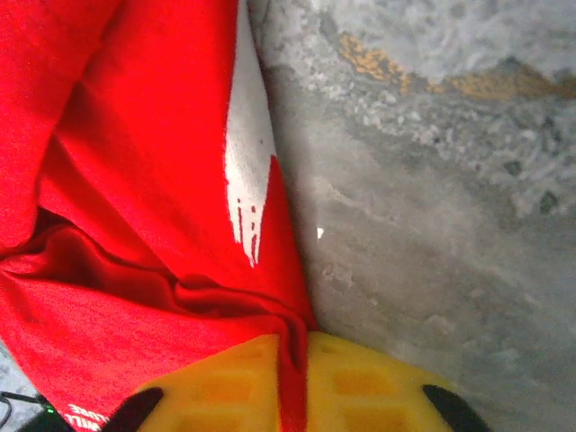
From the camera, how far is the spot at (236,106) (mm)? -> 62 millimetres, roughly.
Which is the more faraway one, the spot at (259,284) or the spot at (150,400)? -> Farther: the spot at (259,284)
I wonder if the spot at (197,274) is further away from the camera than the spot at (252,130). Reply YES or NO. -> YES.
